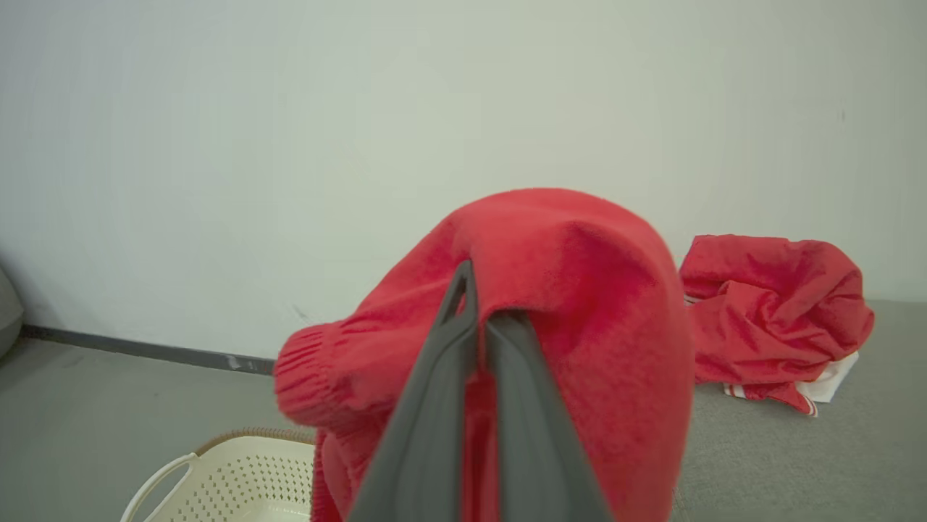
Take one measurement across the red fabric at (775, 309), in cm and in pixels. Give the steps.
Actual size ≈ 13.0 cm
Edges: (769, 397), (781, 238)
Size in the image = √((781 − 769)² + (397 − 238)²) = 159 px
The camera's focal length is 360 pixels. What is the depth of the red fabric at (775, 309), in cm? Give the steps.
Depth = focal length × actual size / size in the image = 360 × 13.0 / 159 = 29.4 cm
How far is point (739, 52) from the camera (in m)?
0.414
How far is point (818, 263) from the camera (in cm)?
26.5
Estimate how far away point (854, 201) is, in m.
0.468
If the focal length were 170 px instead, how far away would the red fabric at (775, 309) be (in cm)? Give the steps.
Depth = focal length × actual size / size in the image = 170 × 13.0 / 159 = 13.9 cm
